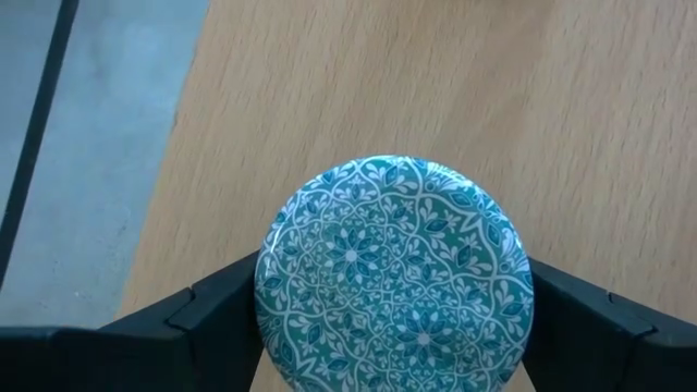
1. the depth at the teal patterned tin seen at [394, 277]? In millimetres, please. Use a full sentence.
From the viewpoint of this photo, the teal patterned tin seen at [394, 277] is 77 millimetres away.
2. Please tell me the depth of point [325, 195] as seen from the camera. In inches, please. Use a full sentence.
The z-distance from the camera to point [325, 195] is 3.1 inches.
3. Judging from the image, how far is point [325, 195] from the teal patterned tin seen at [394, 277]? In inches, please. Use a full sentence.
The Euclidean distance from point [325, 195] to the teal patterned tin seen at [394, 277] measures 0.9 inches.
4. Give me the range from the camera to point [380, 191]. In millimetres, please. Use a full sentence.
Point [380, 191] has a depth from the camera of 78 millimetres.
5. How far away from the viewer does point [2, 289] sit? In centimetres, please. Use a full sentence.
In camera coordinates, point [2, 289] has a depth of 124.9 centimetres.
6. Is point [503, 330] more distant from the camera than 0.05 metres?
yes
